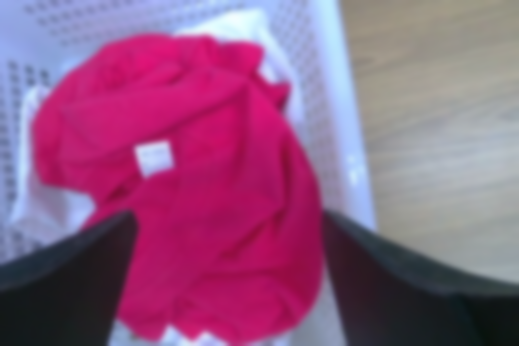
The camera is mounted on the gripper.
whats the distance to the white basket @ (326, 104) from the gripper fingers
approximately 4 inches
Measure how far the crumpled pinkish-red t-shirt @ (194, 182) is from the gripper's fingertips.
approximately 4 inches
